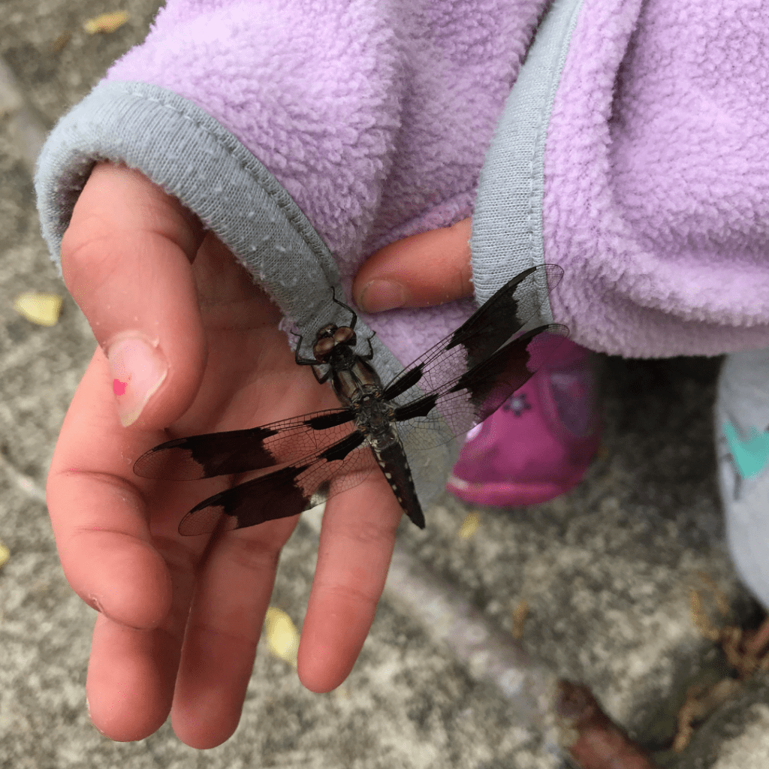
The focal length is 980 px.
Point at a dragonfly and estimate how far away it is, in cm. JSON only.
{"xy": [367, 415], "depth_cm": 16.7}
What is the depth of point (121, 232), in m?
0.12
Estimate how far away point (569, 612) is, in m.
0.20
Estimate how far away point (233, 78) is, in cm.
13.6
